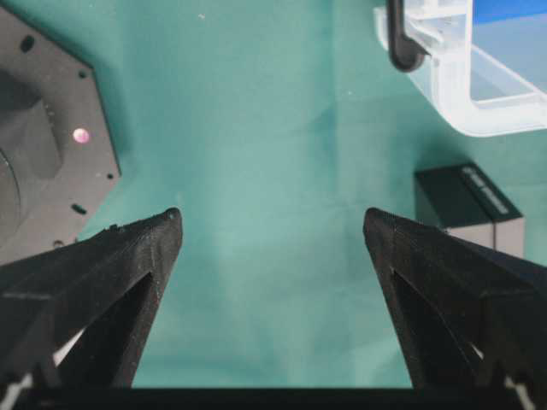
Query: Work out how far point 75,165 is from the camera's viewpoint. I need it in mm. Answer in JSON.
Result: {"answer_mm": 420}
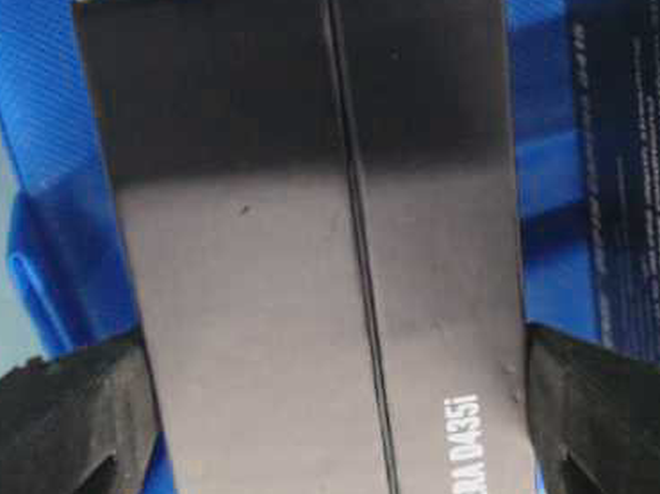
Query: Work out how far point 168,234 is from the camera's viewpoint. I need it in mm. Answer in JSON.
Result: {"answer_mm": 138}
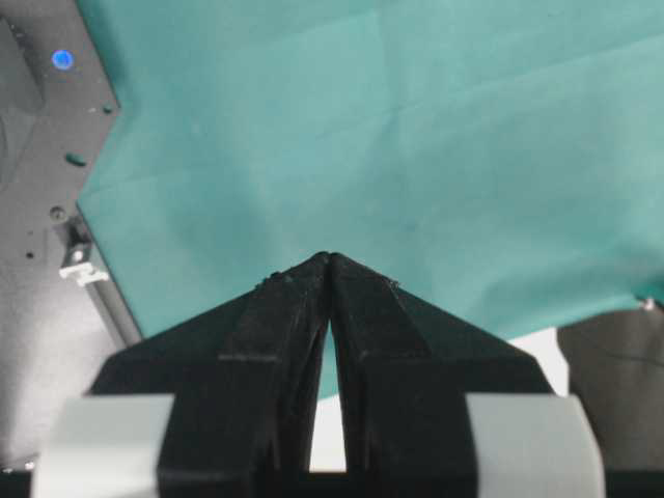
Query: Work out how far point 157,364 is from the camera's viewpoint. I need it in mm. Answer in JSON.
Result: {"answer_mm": 92}
